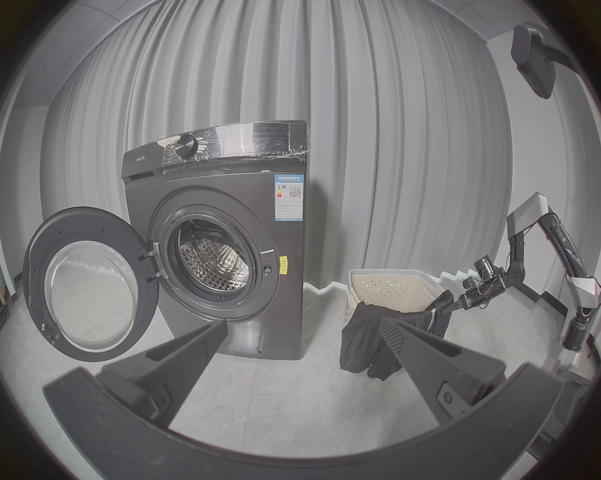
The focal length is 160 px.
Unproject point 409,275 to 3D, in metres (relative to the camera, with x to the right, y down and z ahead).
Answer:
(0.508, 0.170, 0.660)

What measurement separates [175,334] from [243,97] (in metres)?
1.30

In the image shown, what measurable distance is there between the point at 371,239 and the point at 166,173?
1.11 meters

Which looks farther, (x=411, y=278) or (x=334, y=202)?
(x=334, y=202)

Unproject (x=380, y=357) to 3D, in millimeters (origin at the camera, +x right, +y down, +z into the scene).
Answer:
(264, 388, 424)

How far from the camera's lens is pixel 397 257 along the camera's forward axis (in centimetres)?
107.0

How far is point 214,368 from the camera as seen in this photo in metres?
0.53

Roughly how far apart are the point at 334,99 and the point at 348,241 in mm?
858

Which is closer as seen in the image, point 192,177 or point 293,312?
point 192,177

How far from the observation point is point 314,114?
0.79 meters

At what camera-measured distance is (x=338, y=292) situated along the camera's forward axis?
1071mm

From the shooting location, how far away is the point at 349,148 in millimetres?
875

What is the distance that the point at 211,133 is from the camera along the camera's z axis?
0.32 meters

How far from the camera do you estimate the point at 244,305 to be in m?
0.49

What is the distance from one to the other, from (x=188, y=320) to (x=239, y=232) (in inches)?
17.70

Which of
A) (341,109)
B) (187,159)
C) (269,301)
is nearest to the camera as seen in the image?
(187,159)

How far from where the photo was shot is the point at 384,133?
808 millimetres

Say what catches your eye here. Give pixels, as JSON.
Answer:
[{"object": "washing machine", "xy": [219, 250]}]
